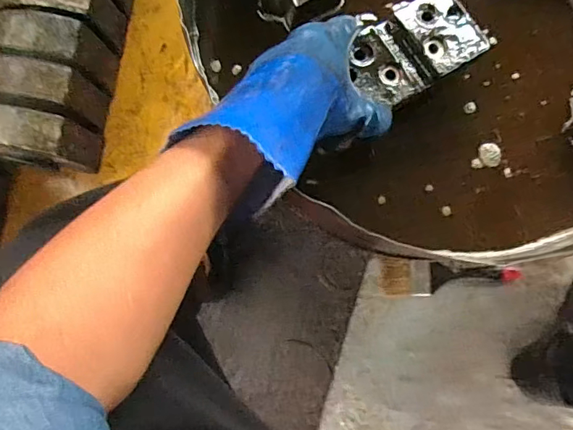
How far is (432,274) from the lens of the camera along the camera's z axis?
779 millimetres

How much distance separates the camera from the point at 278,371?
0.818 meters

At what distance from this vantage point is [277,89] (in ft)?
0.994

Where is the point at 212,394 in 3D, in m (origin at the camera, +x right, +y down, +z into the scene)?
(-0.059, 0.143, 0.373)

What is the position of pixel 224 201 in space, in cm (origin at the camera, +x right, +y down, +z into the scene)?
(-4.2, -0.9, 31.1)

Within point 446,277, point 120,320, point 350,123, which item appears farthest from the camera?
point 446,277

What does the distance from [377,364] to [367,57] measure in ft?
1.753

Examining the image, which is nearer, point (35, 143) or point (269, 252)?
point (35, 143)

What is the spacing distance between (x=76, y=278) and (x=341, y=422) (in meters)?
0.663

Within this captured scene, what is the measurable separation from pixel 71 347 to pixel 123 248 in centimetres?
5.8

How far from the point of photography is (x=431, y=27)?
17.77 inches

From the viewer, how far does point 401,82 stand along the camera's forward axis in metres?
0.438

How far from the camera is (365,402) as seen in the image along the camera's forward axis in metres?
0.797

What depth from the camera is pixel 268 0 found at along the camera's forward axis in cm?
50.3

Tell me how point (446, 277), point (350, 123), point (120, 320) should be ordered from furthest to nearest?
point (446, 277), point (350, 123), point (120, 320)

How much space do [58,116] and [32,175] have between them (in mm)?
246

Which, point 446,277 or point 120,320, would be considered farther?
point 446,277

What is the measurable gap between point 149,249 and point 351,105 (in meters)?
0.194

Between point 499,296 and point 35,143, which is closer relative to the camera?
point 35,143

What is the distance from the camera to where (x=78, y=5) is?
0.723m

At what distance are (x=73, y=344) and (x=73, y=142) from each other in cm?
61.8

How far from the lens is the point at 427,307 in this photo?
79.2 centimetres

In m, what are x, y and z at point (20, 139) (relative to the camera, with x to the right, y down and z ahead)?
(-0.407, -0.116, 0.685)
